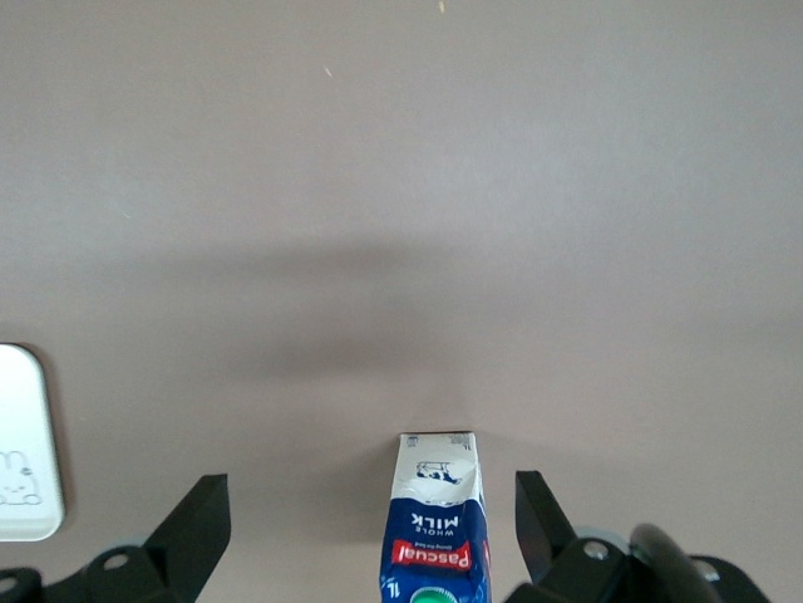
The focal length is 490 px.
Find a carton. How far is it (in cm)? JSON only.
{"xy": [436, 562], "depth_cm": 32.6}
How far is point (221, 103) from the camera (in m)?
0.45
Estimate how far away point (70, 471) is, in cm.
52.4
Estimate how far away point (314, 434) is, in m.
0.50
